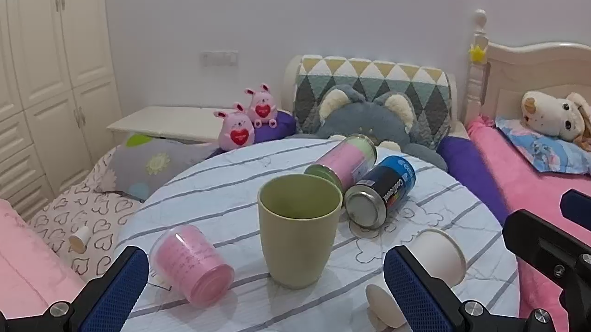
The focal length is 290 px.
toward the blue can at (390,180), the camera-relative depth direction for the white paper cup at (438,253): farther
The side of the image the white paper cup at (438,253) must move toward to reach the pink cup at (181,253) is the left.
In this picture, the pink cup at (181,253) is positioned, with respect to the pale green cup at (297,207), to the left.
